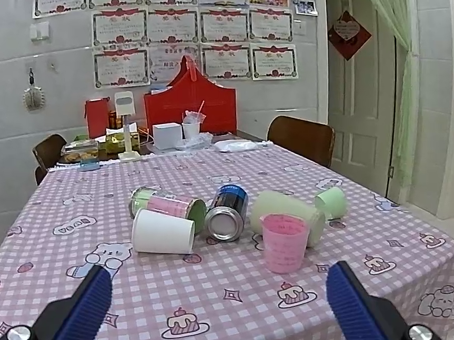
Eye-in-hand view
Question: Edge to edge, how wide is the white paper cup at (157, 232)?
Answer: About 0.2ft.

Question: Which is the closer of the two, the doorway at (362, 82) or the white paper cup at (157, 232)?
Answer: The white paper cup.

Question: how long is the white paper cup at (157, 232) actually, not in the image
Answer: About 0.3ft.

